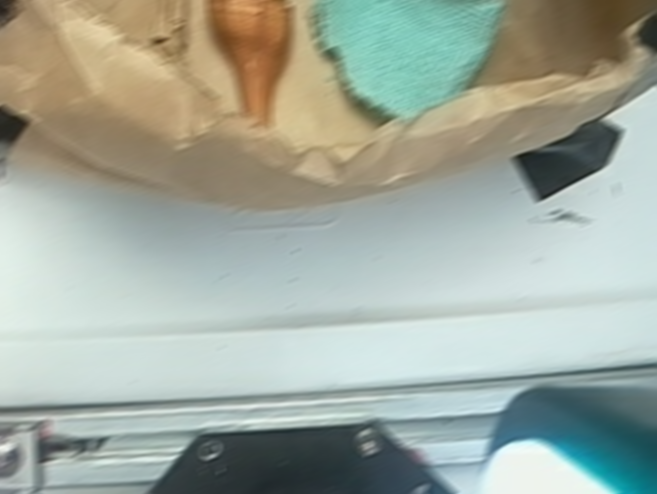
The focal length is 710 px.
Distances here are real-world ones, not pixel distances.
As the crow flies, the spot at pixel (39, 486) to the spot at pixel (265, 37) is 0.20 meters.
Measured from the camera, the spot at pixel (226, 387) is 0.28 meters away.
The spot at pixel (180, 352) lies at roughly 0.28 meters from the camera.
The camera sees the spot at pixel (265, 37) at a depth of 0.27 meters.
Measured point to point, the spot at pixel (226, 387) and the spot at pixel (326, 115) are 0.12 meters apart.
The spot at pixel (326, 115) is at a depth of 0.29 meters.
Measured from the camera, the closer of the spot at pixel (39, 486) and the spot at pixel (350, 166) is the spot at pixel (350, 166).
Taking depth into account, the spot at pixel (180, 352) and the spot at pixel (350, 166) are 0.14 meters apart.
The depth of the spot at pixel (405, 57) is 0.28 meters.
